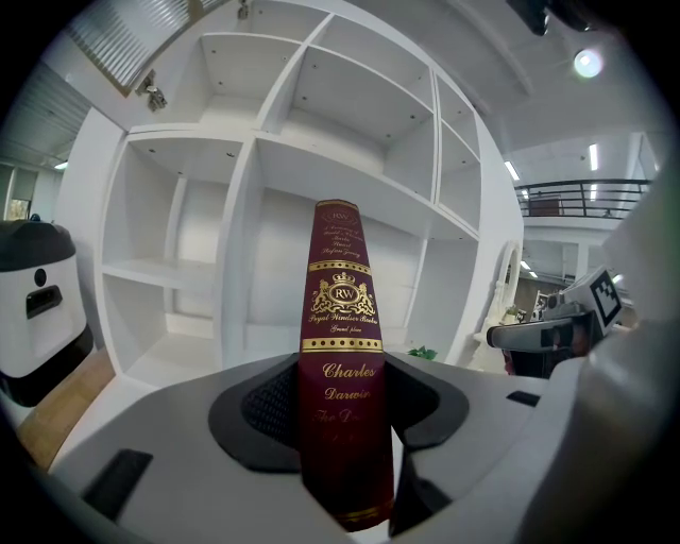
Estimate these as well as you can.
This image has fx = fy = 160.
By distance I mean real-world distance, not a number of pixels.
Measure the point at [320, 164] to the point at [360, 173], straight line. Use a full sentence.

The distance separating the point at [320, 164] and the point at [360, 173] is roughly 3.1 inches.

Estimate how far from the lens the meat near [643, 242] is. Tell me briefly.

The camera can't see the meat from here.

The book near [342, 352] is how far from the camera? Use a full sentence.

The range from the camera to the book near [342, 352] is 3.4 inches.

